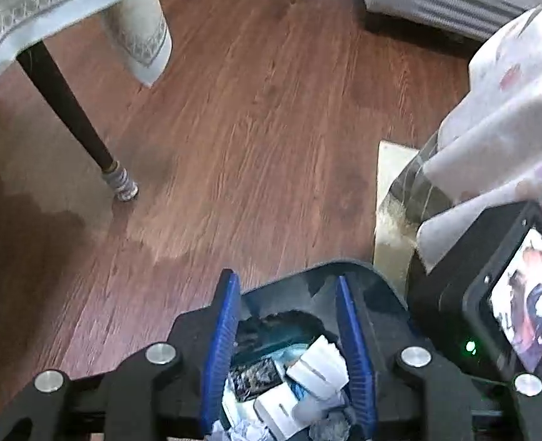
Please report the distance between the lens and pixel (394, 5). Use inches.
about 38.5 inches

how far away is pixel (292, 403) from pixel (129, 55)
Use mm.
about 532 millimeters

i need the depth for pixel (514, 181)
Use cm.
about 23.8 centimeters

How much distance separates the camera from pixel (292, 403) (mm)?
about 517 millimeters

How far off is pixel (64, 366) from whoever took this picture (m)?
about 0.549 meters

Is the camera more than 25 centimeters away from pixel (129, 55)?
yep

